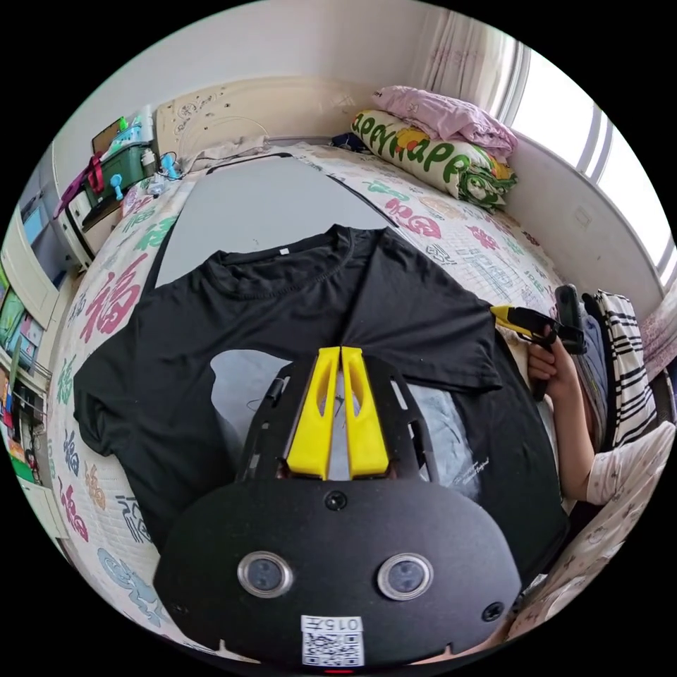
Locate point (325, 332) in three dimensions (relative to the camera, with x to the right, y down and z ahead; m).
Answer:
(-0.018, -0.016, 0.243)

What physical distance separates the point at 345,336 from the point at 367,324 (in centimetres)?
3.6

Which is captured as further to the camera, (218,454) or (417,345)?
(417,345)

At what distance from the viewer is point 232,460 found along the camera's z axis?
164mm

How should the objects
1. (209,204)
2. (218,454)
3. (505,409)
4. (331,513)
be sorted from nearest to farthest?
(331,513), (218,454), (505,409), (209,204)

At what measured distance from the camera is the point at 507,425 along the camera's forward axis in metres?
0.21

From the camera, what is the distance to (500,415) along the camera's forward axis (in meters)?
0.21

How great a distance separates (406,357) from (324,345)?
0.10m

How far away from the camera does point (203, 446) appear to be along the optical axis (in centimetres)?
16.4

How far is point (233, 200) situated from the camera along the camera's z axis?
1.394 ft

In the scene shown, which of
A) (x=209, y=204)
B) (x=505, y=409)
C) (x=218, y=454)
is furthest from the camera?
(x=209, y=204)

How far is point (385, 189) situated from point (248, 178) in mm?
512

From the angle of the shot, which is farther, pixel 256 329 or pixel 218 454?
pixel 256 329

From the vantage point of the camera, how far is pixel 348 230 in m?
0.34

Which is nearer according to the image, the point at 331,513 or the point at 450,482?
the point at 331,513

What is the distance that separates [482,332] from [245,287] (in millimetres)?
369

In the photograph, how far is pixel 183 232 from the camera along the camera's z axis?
1.129ft

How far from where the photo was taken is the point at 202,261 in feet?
0.96

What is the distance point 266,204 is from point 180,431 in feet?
1.68

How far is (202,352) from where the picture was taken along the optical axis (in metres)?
0.21

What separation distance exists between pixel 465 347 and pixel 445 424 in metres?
0.12

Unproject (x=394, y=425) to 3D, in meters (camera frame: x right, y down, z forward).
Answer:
(0.022, 0.032, 0.073)

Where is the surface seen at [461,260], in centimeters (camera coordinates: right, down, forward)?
(29.4, -20.5, 40.3)
